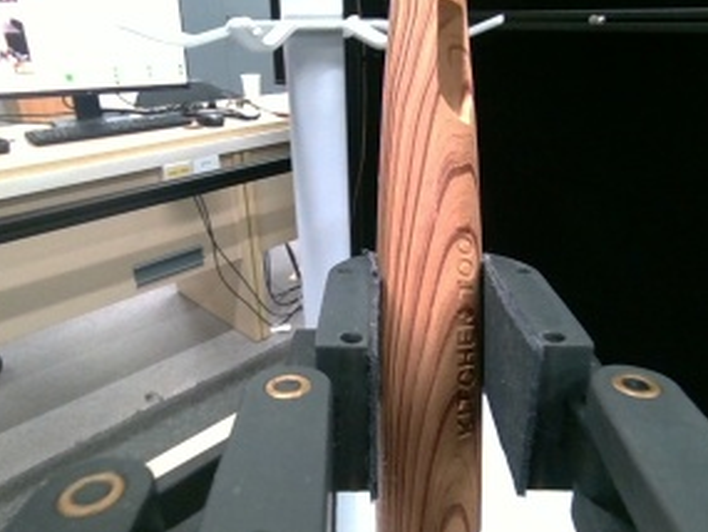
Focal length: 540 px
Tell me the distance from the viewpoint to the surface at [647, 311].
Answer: Roughly 117.9 centimeters.
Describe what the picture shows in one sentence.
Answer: A dark gripper holds an upright piece of wood with bold grain and engraved lettering, with a desk and computer in the background on the left.
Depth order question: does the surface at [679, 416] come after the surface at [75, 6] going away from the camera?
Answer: No.
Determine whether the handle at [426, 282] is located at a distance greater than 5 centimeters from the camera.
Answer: Yes.
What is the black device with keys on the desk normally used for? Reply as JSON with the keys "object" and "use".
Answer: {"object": "keyboard", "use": "typing and entering commands into a computer"}
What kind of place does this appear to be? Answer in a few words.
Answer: An office or lab workspace
